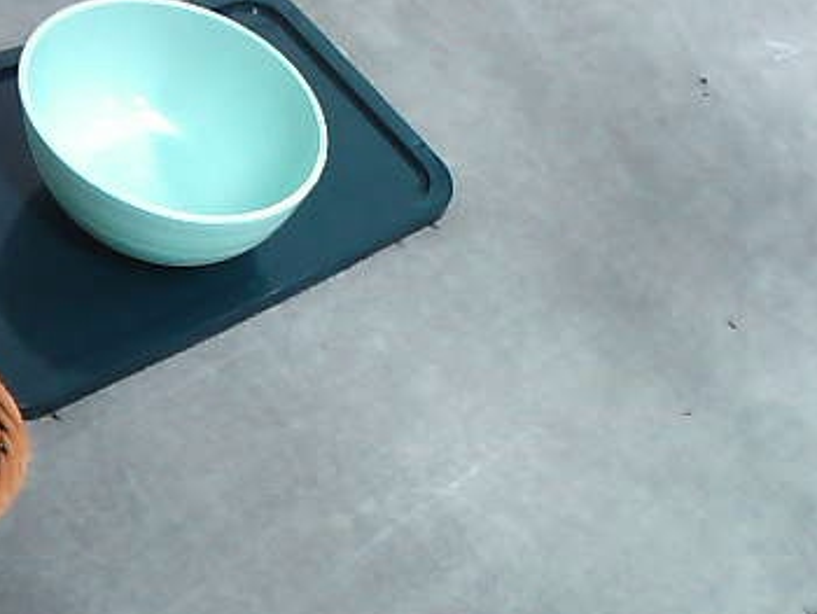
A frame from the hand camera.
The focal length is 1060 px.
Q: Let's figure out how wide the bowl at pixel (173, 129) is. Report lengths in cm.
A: approx. 12.1 centimetres
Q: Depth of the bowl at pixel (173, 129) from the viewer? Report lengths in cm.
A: approx. 47.4 centimetres
